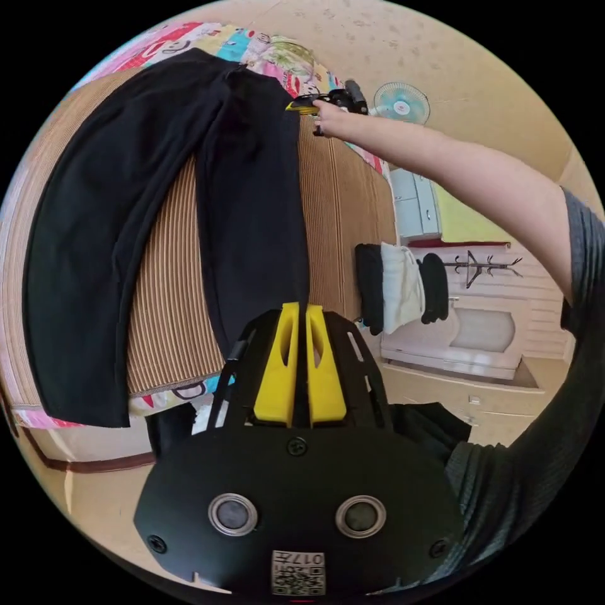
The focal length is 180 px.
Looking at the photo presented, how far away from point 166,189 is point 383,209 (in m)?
0.91

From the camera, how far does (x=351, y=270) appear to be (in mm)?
593

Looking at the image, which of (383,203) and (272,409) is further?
(383,203)

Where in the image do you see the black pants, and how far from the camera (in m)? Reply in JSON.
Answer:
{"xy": [245, 208], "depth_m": 0.269}

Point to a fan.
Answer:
(401, 103)

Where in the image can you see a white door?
(485, 334)

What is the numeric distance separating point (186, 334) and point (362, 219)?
69.5 cm

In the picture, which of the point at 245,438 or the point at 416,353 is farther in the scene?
the point at 416,353

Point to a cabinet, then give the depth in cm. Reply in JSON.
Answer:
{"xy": [413, 205], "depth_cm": 137.1}

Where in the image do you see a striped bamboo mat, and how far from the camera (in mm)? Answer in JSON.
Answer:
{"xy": [167, 302], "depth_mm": 227}

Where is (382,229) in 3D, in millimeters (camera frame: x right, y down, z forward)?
(363, -375, 762)

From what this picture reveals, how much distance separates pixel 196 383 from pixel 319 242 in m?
0.45

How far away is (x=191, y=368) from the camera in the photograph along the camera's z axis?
252 millimetres

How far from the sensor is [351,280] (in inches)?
23.51

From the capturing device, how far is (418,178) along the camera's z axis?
1.26 metres

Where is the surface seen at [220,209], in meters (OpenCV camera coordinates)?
(-0.148, -0.170, 0.259)

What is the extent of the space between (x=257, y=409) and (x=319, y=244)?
47.5 cm

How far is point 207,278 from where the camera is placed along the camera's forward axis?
0.26 m

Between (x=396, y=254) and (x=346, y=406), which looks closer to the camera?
(x=346, y=406)

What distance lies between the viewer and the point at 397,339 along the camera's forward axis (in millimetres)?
2114

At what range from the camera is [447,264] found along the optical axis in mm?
1496

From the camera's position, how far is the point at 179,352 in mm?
240
